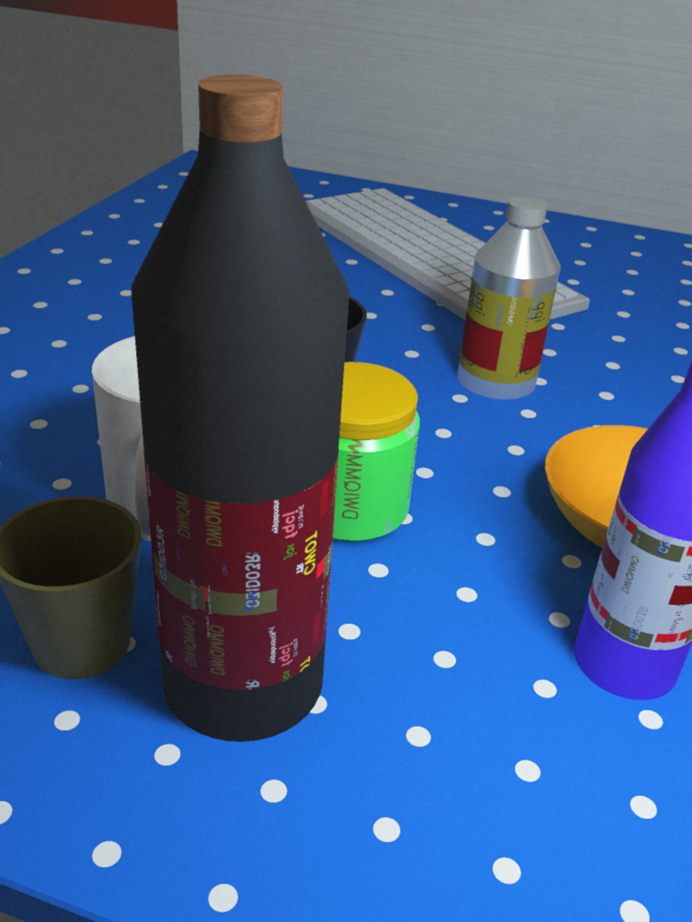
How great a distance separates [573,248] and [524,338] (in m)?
0.375

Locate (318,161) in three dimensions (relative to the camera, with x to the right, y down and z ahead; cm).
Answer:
(-3.7, -40.2, 122.6)

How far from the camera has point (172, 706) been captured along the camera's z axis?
48.0 cm

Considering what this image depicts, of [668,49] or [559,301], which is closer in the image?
[559,301]

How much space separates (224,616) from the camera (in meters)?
0.419

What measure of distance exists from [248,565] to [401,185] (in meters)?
0.909

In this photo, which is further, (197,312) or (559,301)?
(559,301)

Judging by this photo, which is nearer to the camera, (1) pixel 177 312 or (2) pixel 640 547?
(1) pixel 177 312

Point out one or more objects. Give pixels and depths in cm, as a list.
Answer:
- keyboard [415,247]: 98.9 cm
- bottle [241,424]: 35.9 cm

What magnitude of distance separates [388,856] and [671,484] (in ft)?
0.717

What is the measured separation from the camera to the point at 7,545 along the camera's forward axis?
1.584 ft

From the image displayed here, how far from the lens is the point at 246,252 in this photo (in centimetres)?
33.3

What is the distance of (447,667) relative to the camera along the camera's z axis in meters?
0.520

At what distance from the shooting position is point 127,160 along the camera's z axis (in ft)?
10.542

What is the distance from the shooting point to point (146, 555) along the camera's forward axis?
0.582 meters

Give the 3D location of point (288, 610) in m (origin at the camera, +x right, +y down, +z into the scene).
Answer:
(-0.027, 0.070, 0.426)

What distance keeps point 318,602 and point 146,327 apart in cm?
16.5

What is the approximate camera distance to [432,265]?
95.1 cm
